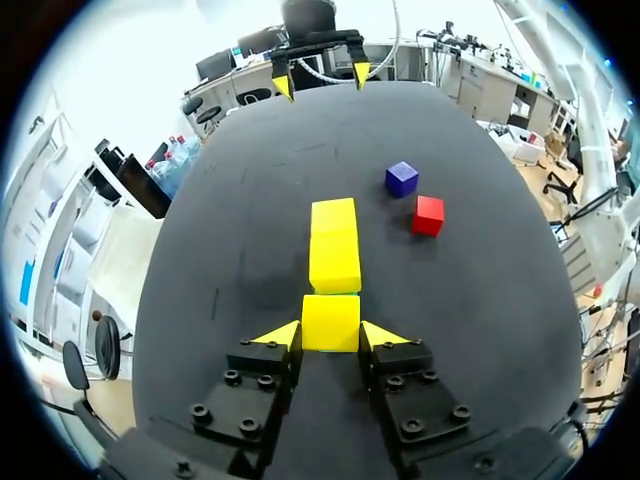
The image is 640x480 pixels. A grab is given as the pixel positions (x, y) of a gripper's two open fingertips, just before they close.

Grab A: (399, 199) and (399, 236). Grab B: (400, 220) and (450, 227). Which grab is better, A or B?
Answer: B

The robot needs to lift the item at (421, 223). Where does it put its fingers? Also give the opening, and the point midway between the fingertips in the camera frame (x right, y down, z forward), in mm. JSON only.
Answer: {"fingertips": [[404, 216], [446, 224]], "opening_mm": 53, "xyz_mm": [112, -28, 226]}

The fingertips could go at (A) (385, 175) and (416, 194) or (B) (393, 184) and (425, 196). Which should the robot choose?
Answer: A

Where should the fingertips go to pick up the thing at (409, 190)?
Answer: [[383, 171], [416, 201]]

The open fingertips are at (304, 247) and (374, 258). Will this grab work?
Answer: Yes

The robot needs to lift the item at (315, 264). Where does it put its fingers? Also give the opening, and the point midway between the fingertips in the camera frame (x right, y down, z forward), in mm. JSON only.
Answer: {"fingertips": [[306, 260], [371, 255]], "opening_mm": 51, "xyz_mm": [7, 10, 161]}

